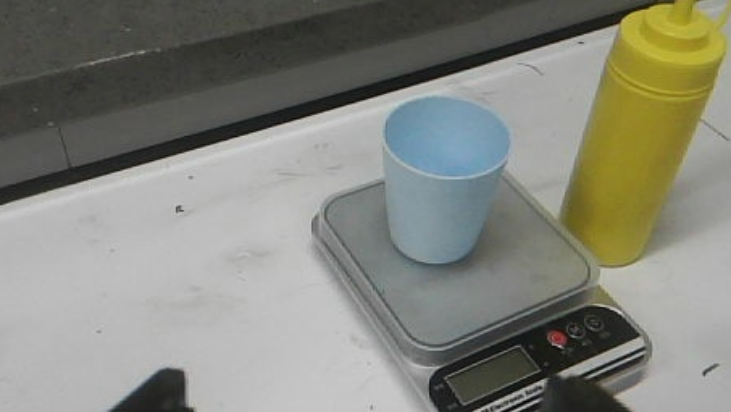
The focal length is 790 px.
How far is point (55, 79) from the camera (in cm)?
52.5
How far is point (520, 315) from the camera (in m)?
0.47
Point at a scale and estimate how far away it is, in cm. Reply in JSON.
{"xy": [480, 327], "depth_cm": 46.3}
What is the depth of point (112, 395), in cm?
46.2
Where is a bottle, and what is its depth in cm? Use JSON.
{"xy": [665, 55], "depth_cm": 44.2}
